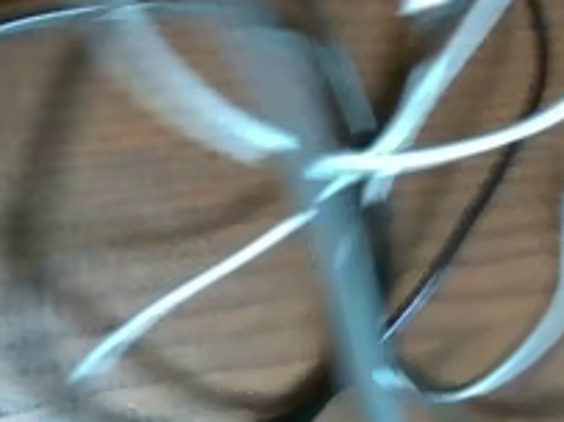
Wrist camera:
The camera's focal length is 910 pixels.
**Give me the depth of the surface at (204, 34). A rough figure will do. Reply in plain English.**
The depth is 236 millimetres.

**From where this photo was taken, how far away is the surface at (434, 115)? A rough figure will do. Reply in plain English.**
It's about 269 millimetres away.

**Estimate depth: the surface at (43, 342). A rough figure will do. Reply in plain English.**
226 millimetres from the camera.

